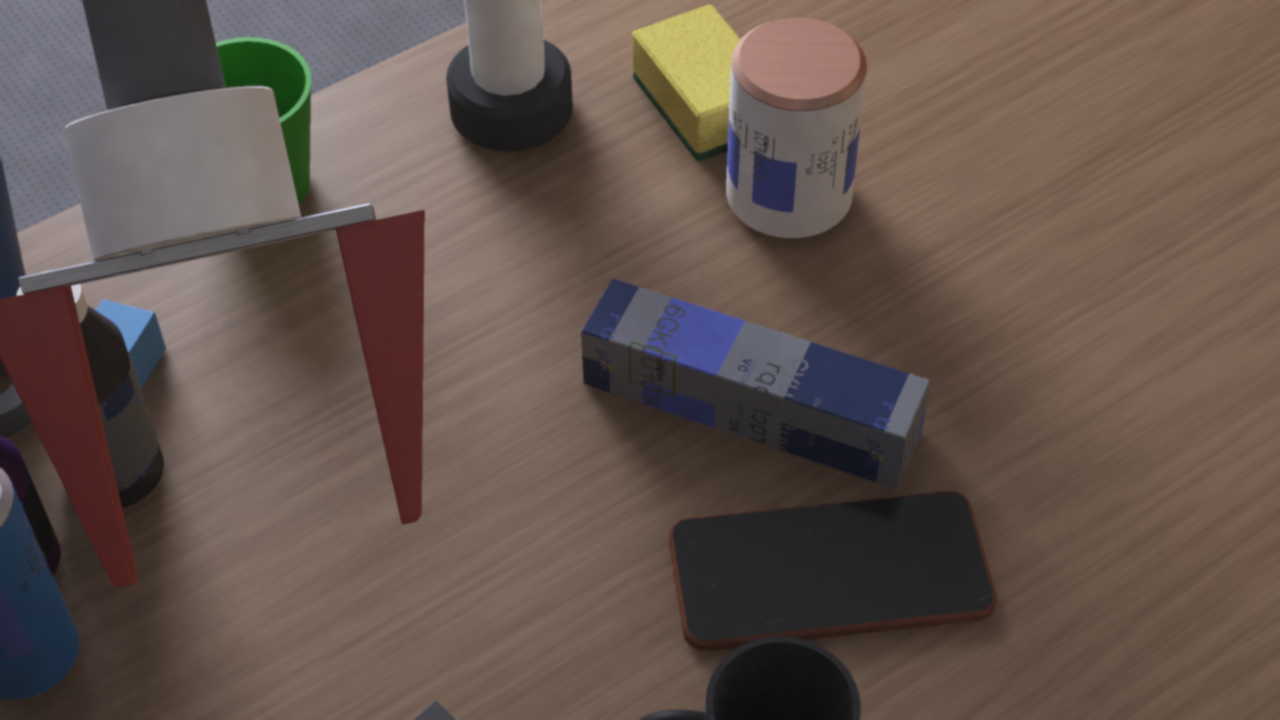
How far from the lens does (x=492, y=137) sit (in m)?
1.154

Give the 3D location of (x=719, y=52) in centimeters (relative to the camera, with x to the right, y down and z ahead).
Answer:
(4.8, -18.5, 116.4)

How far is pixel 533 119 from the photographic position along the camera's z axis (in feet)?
3.759

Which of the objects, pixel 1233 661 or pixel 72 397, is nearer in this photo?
pixel 72 397

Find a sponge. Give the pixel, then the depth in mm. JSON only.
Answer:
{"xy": [689, 76], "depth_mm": 1150}

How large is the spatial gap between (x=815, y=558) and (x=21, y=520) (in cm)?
38.1

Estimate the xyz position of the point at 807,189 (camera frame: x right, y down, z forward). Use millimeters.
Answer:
(94, -96, 1084)

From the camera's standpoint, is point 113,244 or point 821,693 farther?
point 821,693

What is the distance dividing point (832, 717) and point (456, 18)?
1.786 m

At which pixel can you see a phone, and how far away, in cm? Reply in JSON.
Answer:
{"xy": [830, 569], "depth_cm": 96.8}

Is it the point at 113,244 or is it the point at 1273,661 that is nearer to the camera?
the point at 113,244

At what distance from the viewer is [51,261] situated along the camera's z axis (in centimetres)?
111.3

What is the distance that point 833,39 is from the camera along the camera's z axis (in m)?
1.065

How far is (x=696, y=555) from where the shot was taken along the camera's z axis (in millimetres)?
974

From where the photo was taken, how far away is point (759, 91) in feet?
3.415

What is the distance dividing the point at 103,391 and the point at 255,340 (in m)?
0.148

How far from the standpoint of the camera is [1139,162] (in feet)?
3.798

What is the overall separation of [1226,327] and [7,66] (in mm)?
1816

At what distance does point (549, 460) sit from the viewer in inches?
40.22
